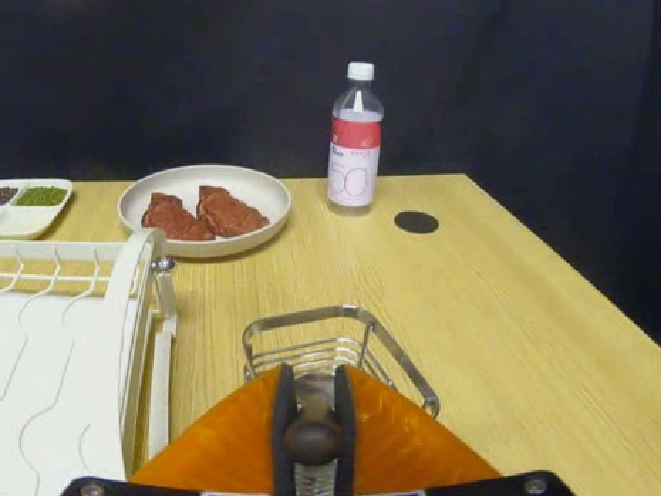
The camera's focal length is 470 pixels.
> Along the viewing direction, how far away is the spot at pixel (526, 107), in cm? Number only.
68.0
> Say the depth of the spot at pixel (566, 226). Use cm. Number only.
78.2
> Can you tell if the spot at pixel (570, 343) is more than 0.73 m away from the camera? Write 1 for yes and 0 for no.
0
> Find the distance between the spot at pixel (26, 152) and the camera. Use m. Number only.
0.598
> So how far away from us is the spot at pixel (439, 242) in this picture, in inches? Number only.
19.7
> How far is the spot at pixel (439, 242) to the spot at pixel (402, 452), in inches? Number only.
16.5
